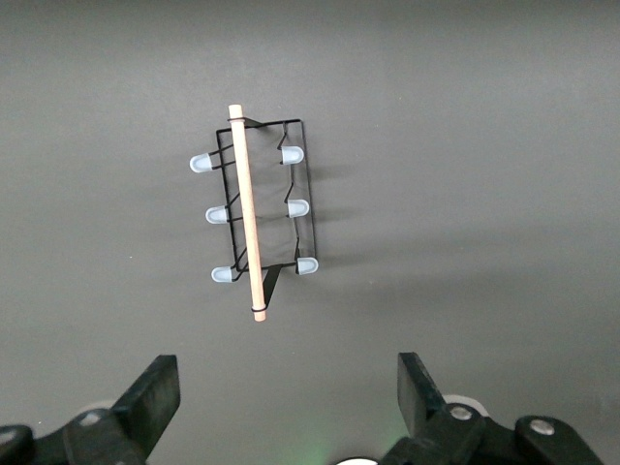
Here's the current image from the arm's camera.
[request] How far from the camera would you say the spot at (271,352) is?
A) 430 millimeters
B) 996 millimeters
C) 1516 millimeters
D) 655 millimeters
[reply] D
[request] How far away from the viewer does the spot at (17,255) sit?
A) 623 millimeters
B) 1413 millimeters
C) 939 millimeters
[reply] A
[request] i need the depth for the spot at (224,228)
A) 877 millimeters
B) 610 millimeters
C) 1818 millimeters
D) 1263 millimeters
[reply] B
